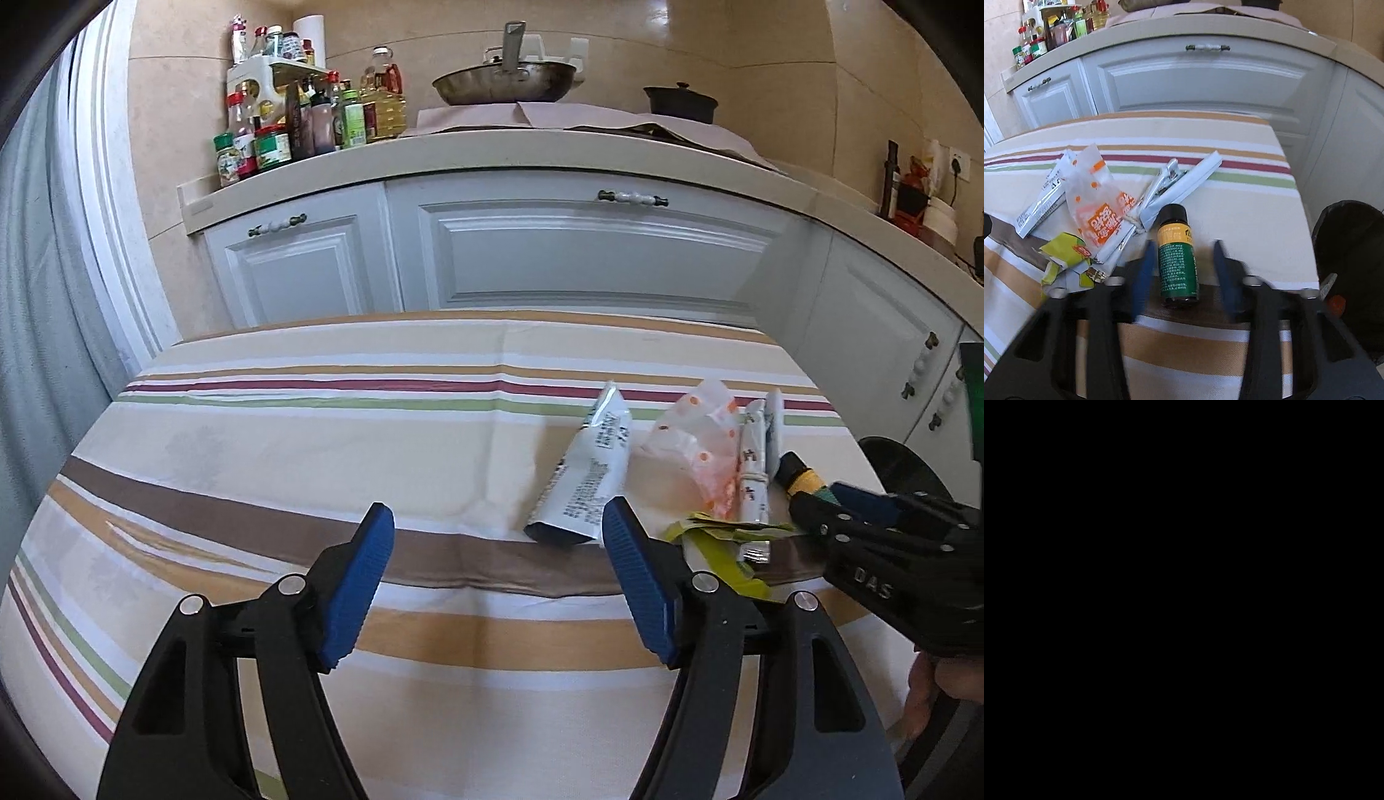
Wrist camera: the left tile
Question: Say which is more distant from the camera: the white sachet at (585, 474) or pixel (218, 302).
Answer: Pixel (218, 302).

Question: Has pixel (450, 140) got more than 30 cm of space between it and the camera?
Answer: Yes.

Question: What depth does the camera see pixel (767, 511) at?
Answer: Approx. 16.9 cm.

Question: How far apart, point to point, are the white sachet at (585, 474) and pixel (218, 302)?
Answer: Approx. 79.1 cm.

